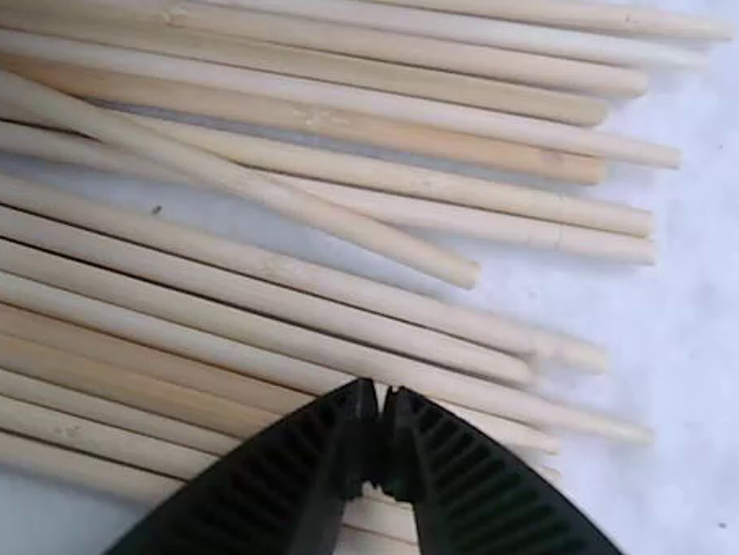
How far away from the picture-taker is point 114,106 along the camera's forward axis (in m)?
0.15

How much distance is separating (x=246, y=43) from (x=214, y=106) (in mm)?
14

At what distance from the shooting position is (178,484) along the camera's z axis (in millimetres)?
138

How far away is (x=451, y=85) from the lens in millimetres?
147

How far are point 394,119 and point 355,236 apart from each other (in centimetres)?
2.5

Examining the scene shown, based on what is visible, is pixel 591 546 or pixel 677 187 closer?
pixel 591 546

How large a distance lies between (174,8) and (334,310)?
0.07 metres

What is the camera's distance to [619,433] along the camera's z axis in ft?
0.46

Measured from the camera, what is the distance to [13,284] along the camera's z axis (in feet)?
0.47

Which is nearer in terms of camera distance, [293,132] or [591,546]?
[591,546]

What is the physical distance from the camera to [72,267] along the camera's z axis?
0.14 m

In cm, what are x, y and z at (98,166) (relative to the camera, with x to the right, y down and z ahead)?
(-5.2, -2.1, 14.6)

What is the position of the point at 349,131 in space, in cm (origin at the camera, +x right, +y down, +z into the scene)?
(-0.4, -2.9, 14.7)

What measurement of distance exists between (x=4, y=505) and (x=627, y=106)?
0.471 ft

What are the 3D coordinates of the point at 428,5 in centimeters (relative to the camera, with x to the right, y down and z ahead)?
(1.2, -5.4, 14.7)

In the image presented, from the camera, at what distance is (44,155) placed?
145 millimetres

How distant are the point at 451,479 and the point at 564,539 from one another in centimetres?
1.9

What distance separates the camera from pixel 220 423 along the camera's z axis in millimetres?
139

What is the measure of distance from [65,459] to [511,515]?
85 mm

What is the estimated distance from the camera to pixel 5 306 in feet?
0.47
